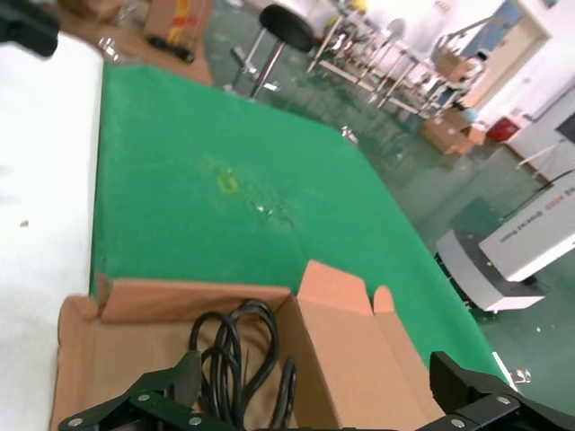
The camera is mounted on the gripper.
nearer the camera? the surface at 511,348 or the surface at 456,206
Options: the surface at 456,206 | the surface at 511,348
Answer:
the surface at 511,348
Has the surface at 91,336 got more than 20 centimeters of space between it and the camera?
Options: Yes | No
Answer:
Yes
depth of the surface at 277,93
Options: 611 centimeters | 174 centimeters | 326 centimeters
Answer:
326 centimeters
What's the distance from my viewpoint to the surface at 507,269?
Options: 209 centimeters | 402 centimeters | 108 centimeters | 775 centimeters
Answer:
209 centimeters
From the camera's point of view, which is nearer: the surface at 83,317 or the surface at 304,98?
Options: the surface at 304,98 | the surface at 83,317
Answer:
the surface at 83,317
